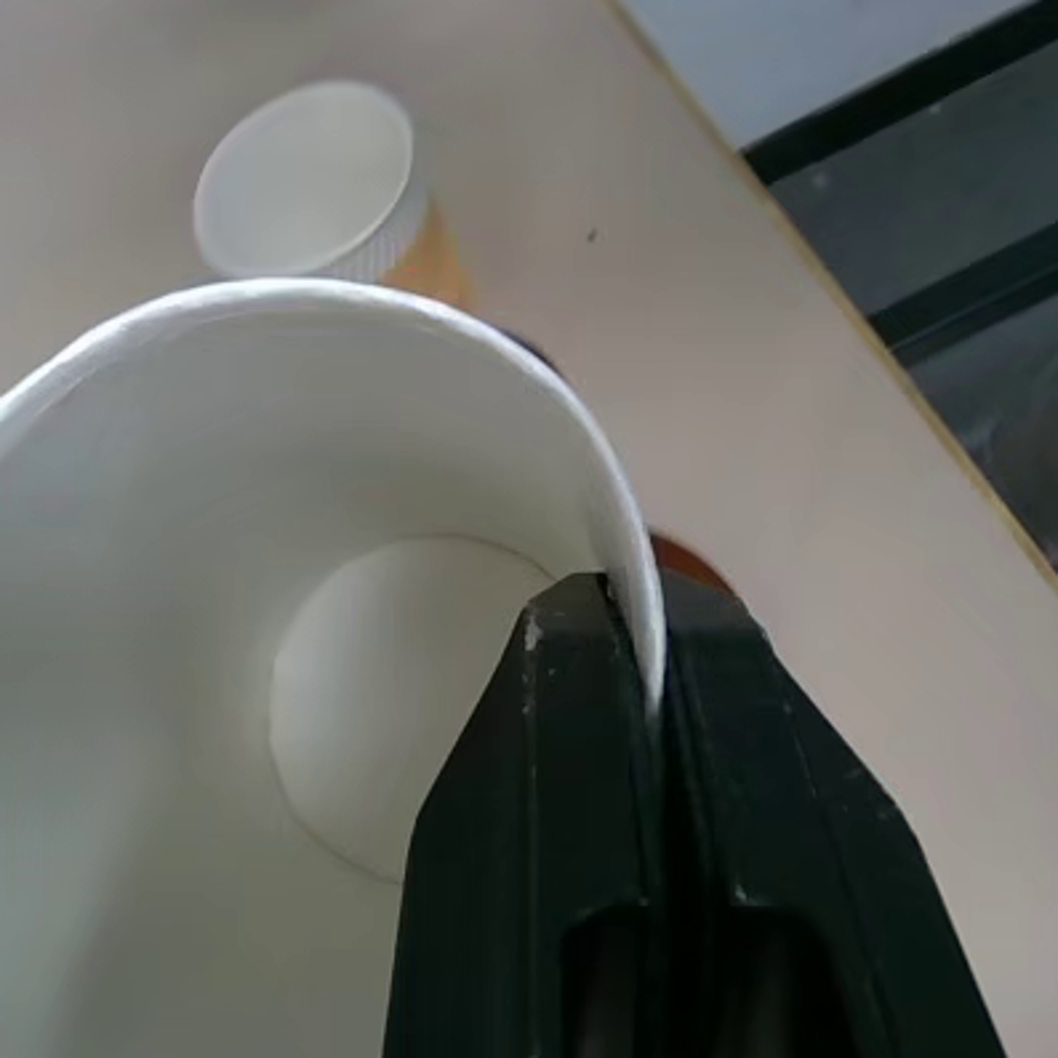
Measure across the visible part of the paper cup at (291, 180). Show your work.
True span ≈ 7.0 cm
Edges: (206, 170), (434, 197)
Span in pixels = √((434 - 206)² + (197 - 170)²) = 230 px
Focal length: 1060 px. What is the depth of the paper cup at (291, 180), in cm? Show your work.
Distance = focal length · true span / span in pixels = 1060 · 7.0 / 230 = 32.3 cm
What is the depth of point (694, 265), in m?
0.351
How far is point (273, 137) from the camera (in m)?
0.312
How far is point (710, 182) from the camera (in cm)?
36.1
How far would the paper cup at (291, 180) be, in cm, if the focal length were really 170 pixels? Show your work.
Distance = focal length · true span / span in pixels = 170 · 7.0 / 230 = 5.2 cm
